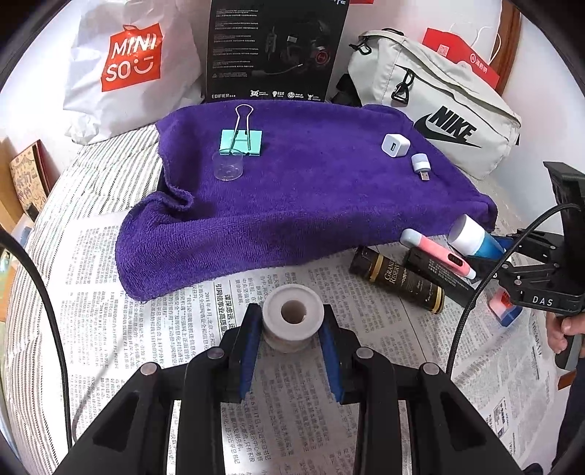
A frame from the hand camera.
(1) what depth is the spot at x=424, y=105 at
Use cm.
Solution: 25.8 cm
(2) Estimate depth: the spot at x=445, y=120. Use cm.
Solution: 25.9 cm
(3) Give me the range from the camera to the spot at x=340, y=331. Use cm.
Solution: 9.4 cm
(4) Find the depth of the spot at x=346, y=400. Use cm.
Solution: 6.5 cm
(5) Say whether the spot at x=274, y=437 is located less than 4 cm from the camera that shot this. Write 1 for yes and 0 for no.
Solution: 0
(6) Distance of the spot at x=228, y=187 from the lens in cm?
Solution: 17.7 cm
